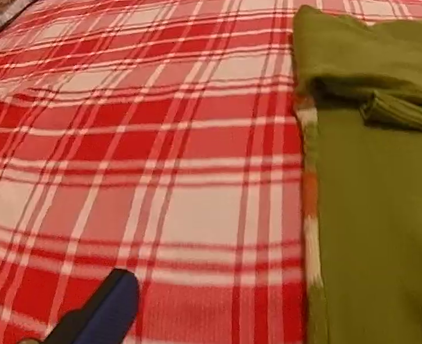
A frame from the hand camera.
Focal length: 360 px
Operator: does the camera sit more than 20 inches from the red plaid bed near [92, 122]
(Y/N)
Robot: N.
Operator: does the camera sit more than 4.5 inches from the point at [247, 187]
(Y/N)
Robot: Y.
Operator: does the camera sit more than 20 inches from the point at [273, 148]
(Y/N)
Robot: N.
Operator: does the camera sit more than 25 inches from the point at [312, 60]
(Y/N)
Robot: N.
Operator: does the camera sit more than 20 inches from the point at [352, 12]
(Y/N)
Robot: N.
